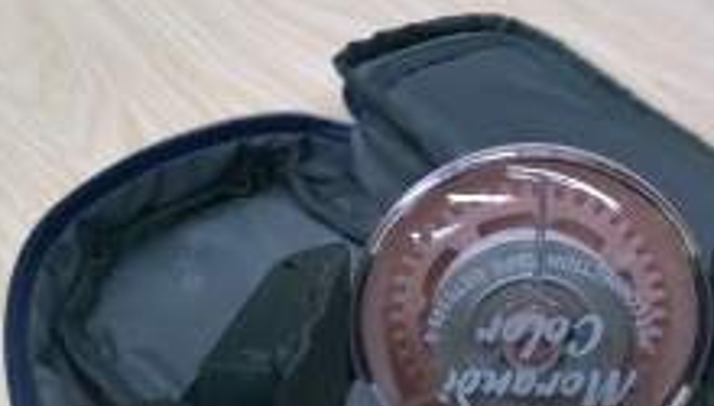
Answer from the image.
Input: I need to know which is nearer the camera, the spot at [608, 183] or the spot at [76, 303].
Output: The spot at [608, 183].
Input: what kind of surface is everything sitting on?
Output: it's a light surface with a wood-grain look.
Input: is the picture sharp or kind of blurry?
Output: a bit soft and blurry
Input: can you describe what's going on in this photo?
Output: a round, see-through correction tape dispenser with pinkish-brown gears inside is in the foreground, with its lettering upside down. behind it is an open dark fabric case with a grey lining and a navy edge, lying on a pale wood-grain surface. a dark, angular shape also pokes up in front of the case at the bottom.
